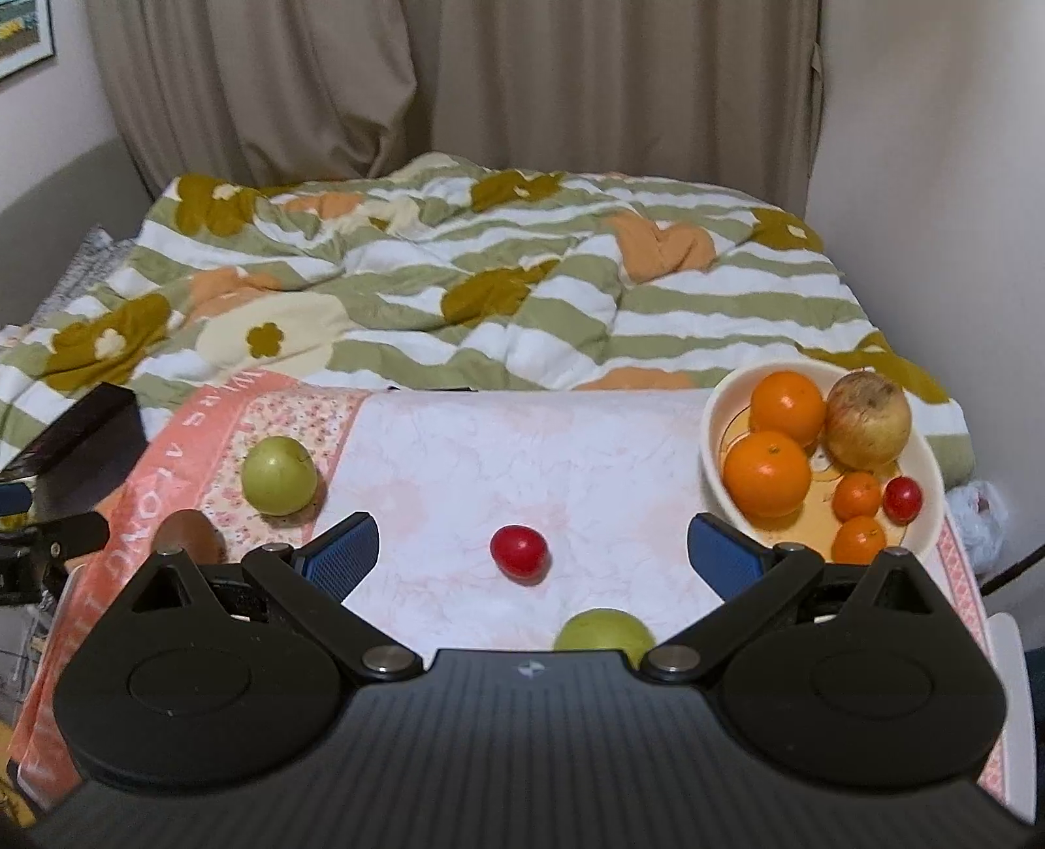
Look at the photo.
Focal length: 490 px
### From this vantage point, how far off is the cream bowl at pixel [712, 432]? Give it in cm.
Roughly 31.1 centimetres from the viewpoint.

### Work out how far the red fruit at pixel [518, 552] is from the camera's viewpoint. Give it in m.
Its depth is about 0.261 metres.

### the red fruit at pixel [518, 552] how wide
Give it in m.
0.038 metres or so.

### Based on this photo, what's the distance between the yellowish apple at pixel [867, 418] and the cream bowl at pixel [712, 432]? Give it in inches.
Around 4.4 inches.

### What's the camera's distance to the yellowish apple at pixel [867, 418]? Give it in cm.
The yellowish apple at pixel [867, 418] sits about 27.2 centimetres away.

